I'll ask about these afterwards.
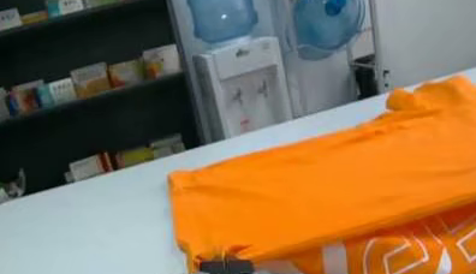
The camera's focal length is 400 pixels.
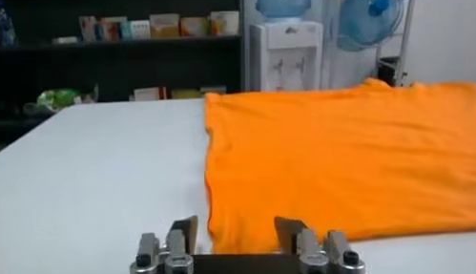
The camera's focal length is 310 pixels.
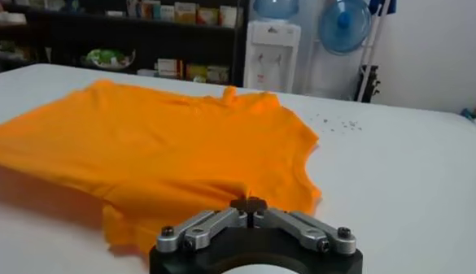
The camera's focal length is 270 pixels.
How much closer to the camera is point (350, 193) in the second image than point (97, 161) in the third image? 0.07 metres
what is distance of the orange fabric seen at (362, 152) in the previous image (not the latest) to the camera About 0.38 metres
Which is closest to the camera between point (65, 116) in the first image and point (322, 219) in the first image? Point (322, 219) in the first image
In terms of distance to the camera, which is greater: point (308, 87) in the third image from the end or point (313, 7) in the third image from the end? Point (308, 87) in the third image from the end
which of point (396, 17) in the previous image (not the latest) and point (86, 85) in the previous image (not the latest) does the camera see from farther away Point (86, 85) in the previous image (not the latest)
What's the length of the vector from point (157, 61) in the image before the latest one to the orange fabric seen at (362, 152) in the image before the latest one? About 1.60 metres
